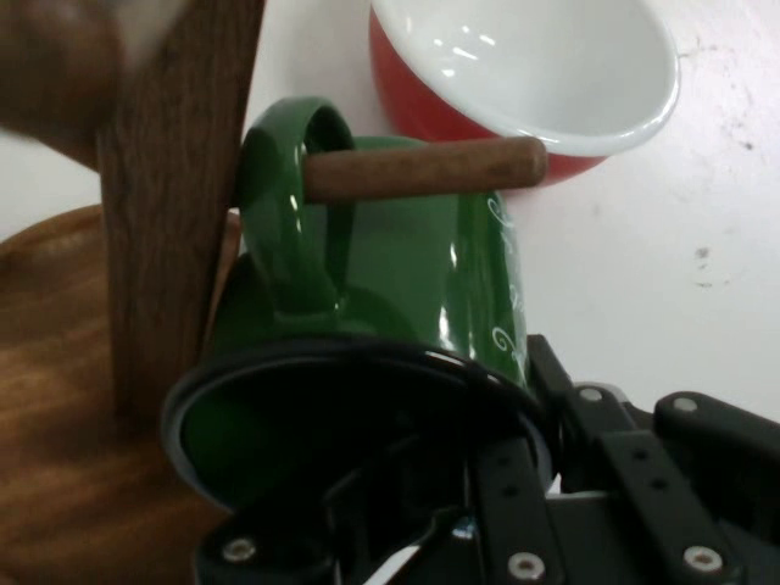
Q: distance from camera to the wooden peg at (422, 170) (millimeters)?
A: about 144 mm
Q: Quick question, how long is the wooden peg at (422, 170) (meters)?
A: about 0.049 m
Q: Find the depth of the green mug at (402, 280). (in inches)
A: about 6.0 in
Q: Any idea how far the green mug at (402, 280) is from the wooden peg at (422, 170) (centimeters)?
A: about 2.3 cm
